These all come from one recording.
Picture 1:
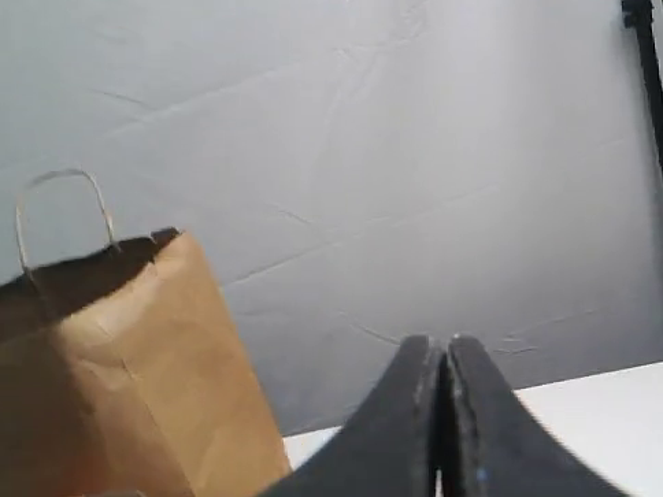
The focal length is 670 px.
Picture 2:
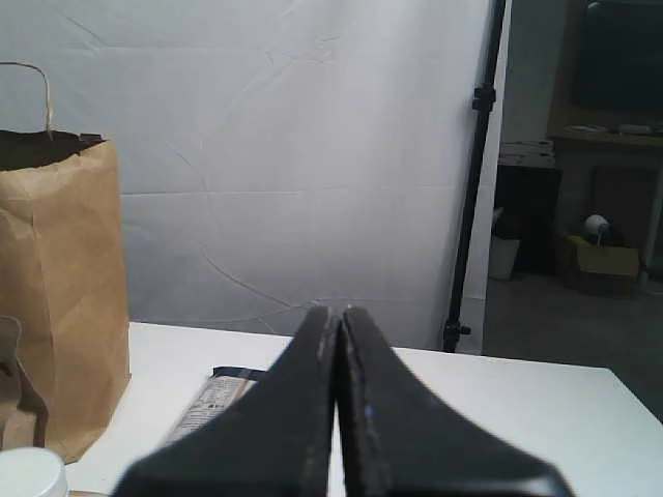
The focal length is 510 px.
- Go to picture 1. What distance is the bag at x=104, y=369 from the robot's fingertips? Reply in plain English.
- Straight-line range from the fingertips to the bag at x=104, y=369: 0.331 m.
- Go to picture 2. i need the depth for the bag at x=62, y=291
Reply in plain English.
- The depth of the bag at x=62, y=291 is 0.412 m.
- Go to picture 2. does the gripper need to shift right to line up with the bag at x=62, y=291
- No.
